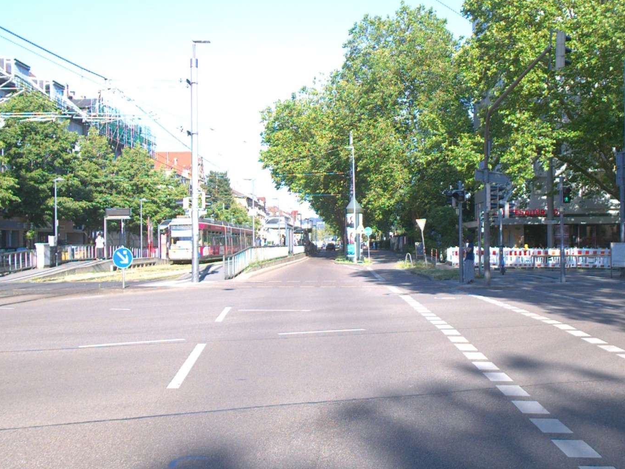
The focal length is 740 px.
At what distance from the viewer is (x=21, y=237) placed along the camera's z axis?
2789 inches

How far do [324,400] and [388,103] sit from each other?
60092mm

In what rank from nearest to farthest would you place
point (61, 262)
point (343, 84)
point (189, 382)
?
point (189, 382) → point (61, 262) → point (343, 84)

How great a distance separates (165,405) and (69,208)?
198 ft

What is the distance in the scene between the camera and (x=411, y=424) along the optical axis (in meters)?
6.03

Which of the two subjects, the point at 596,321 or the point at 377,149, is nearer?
the point at 596,321

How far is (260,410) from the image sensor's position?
661cm

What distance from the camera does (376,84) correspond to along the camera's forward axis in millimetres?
67852

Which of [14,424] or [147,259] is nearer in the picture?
[14,424]

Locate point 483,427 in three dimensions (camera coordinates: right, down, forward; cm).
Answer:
(137, 148, 592)

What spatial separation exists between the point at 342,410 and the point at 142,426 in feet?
5.65

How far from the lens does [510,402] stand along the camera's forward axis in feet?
22.4

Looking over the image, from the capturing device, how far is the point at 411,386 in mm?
7478

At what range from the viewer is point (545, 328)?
11.8 metres

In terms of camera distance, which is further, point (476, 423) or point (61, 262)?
point (61, 262)

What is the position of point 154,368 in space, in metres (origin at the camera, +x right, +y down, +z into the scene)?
(-1.81, 1.45, 8.57)

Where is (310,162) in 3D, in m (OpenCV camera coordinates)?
(-0.23, -7.00, 76.41)

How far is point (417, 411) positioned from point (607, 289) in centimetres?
1628

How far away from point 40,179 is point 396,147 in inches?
1144

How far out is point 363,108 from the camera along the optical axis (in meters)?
66.1

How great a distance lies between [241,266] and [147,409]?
27141 mm

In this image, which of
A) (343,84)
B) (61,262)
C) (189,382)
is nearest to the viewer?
(189,382)

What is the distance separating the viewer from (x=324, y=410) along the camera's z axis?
664 cm
